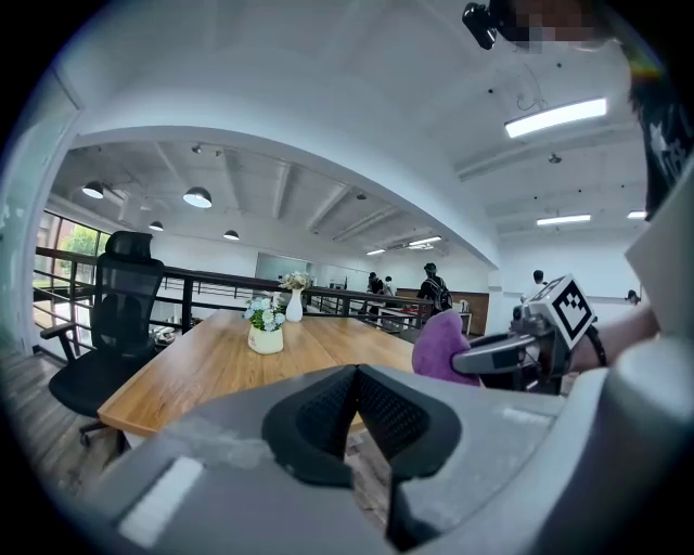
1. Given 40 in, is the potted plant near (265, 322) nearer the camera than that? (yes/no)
yes
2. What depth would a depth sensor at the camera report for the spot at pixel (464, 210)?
Roughly 104.8 in from the viewpoint.
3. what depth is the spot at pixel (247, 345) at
About 19.9 in from the camera.
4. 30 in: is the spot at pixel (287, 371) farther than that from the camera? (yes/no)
no
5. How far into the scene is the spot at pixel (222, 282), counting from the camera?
39.0 in from the camera.
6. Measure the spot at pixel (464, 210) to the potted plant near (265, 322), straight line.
Roughly 143.6 in.
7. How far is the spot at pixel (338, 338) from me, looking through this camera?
The camera is 30.4 in from the spot at pixel (338, 338).
